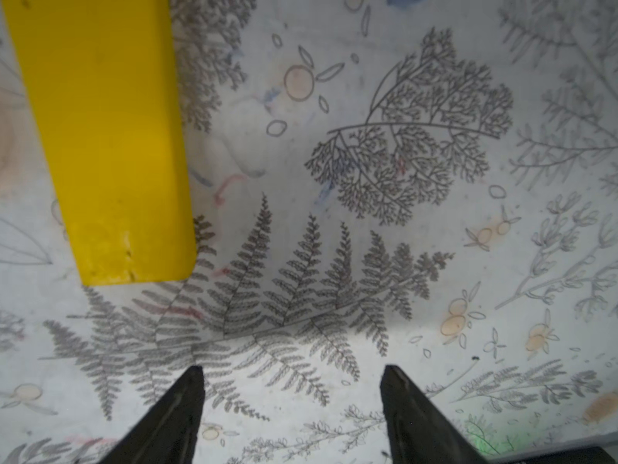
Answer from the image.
How should the TCP move, along its own three axes, to reach the long yellow block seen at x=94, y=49, in metres? Use signs: + is right and down and forward.

[-0.045, -0.096, +0.005]

